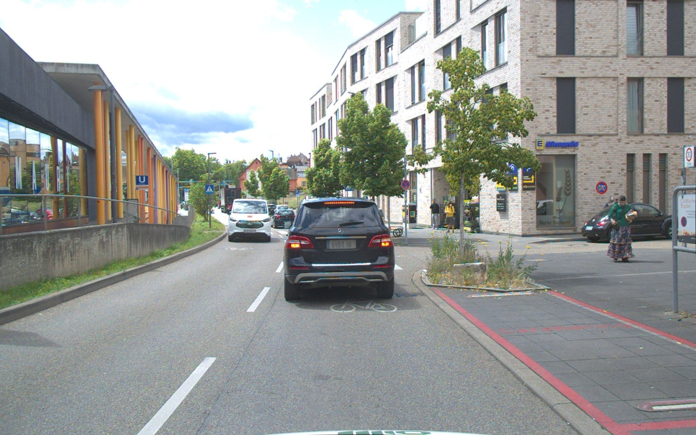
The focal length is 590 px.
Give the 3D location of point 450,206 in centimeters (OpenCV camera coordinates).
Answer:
(528, -38, 3207)

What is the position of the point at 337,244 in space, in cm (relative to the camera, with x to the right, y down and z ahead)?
(-26, 46, 933)

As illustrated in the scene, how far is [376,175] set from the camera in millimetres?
27311

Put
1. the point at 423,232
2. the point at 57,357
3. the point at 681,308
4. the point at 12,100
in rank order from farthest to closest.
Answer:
1. the point at 423,232
2. the point at 12,100
3. the point at 681,308
4. the point at 57,357

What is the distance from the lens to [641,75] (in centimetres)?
2712

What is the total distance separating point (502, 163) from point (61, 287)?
347 inches

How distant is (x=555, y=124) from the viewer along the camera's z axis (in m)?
26.9

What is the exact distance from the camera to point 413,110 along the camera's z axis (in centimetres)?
3987

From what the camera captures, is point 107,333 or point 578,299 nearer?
point 107,333

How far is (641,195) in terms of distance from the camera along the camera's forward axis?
27173mm

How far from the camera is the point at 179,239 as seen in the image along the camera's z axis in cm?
2205

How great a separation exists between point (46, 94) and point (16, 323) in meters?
11.6

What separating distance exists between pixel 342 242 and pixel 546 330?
11.5ft

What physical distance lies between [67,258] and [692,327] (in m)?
11.2

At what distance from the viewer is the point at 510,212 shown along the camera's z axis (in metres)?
27.9

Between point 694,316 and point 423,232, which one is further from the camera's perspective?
point 423,232

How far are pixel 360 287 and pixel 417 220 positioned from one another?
27809 mm

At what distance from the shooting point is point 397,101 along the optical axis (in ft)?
141

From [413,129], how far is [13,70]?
29.6 metres

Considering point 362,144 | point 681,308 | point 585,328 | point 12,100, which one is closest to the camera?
point 585,328

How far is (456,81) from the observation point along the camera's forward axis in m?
12.8

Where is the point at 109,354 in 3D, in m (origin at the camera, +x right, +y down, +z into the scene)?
(-2.62, 1.44, 6.26)

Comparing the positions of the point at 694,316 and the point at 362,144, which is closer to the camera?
the point at 694,316
